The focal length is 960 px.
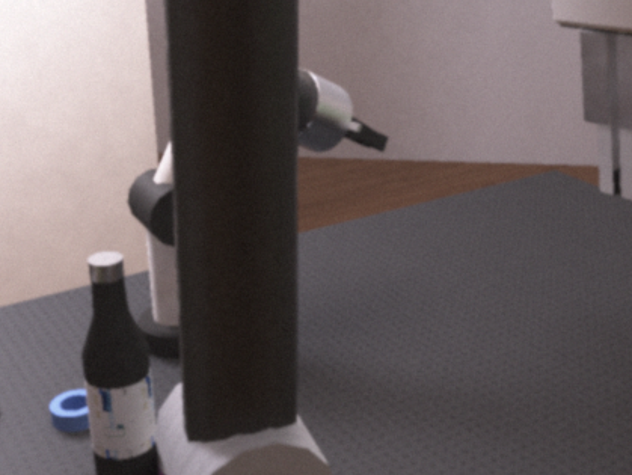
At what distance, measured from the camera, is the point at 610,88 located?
630mm

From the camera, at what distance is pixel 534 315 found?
1235 millimetres

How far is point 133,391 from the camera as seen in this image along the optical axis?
0.89 m

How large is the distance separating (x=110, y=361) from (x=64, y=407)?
0.21 metres

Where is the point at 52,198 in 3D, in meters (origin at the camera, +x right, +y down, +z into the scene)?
(-0.608, -0.091, 2.252)

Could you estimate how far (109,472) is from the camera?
3.011 ft

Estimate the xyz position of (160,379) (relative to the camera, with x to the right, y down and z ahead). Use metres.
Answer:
(-0.177, 0.162, 1.115)

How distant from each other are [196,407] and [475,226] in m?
0.99

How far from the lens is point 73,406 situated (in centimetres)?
105.8

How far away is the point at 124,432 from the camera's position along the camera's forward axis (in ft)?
2.95

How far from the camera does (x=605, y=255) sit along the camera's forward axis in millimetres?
1405

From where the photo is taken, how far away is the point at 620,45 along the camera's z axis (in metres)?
0.61

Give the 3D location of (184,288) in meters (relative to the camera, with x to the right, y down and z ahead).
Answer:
(-0.076, 0.030, 0.564)

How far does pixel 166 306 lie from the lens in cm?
115.0
